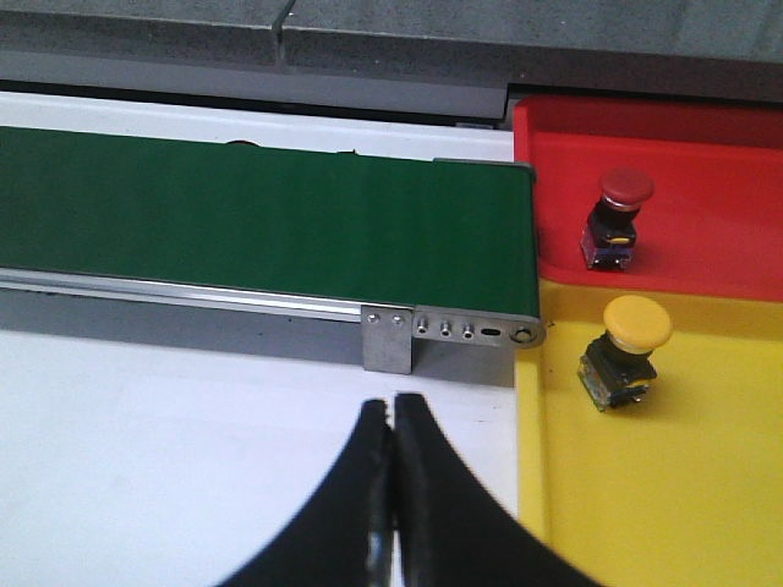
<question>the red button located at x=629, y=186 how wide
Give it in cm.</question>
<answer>3.5 centimeters</answer>
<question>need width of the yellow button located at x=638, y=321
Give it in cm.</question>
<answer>3.6 centimeters</answer>
